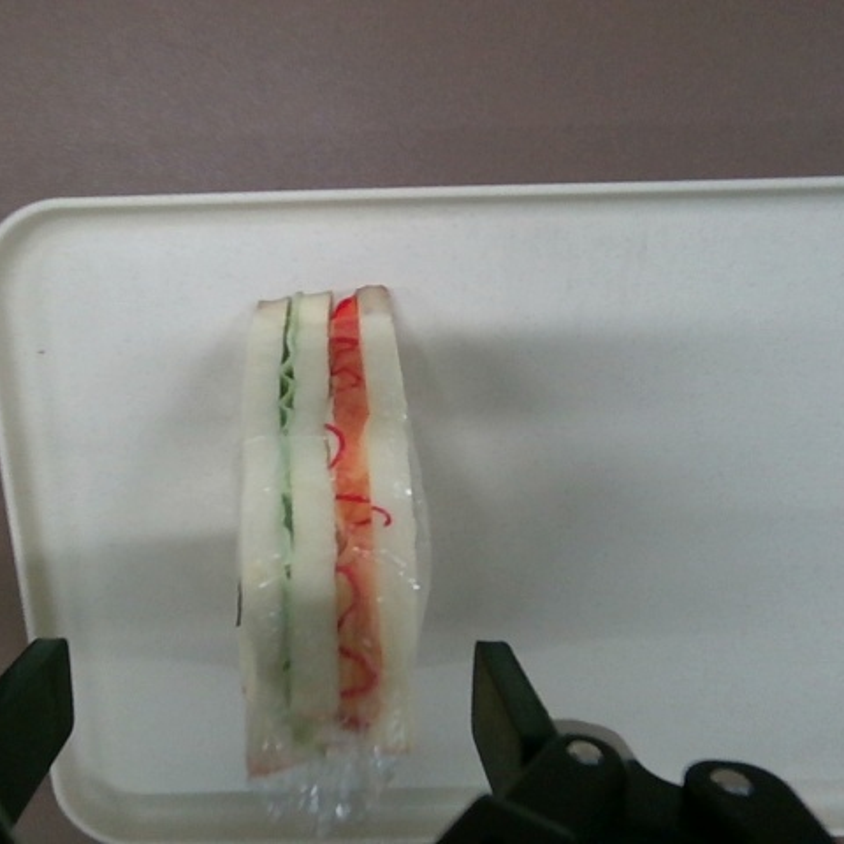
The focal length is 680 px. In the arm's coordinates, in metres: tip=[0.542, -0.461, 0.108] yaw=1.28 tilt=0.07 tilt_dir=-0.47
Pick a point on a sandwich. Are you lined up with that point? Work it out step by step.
Sandwich: pixel (334, 526)
Spot straight below the gripper: (279, 638)
Error right in the image ~ 0.015 m
Error up in the image ~ 0.024 m
Image right, in the arm's axes = (cos(yaw), sin(yaw)) = (cos(1.28), sin(1.28)) = (0.287, 0.958)
Image up, in the arm's axes = (-sin(yaw), cos(yaw)) = (-0.958, 0.287)
Move = error right * image right + error up * image up = 0.015 * (0.287, 0.958) + 0.024 * (-0.958, 0.287) = (-0.019, 0.021) m
New position = tip + move = (0.542, -0.461) + (-0.019, 0.021) = (0.523, -0.440) m
Distance to move = sqrt((-0.019)**2 + 0.021**2) = 0.028 m
Lined up (within 0.02 m)? 0.028 >= 0.02, so no
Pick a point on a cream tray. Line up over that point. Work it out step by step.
Cream tray: pixel (639, 442)
Spot straight below the gripper: (279, 638)
Error right in the image ~ 0.130 m
Error up in the image ~ 0.023 m
Image right, in the arm's axes = (cos(yaw), sin(yaw)) = (cos(1.28), sin(1.28)) = (0.287, 0.958)
Image up, in the arm's axes = (-sin(yaw), cos(yaw)) = (-0.958, 0.287)
Move = error right * image right + error up * image up = 0.130 * (0.287, 0.958) + 0.023 * (-0.958, 0.287) = (0.015, 0.131) m
New position = tip + move = (0.542, -0.461) + (0.015, 0.131) = (0.557, -0.330) m
Distance to move = sqrt(0.015**2 + 0.131**2) = 0.132 m
Lined up already (within 0.02 m)? 0.132 >= 0.02, so no
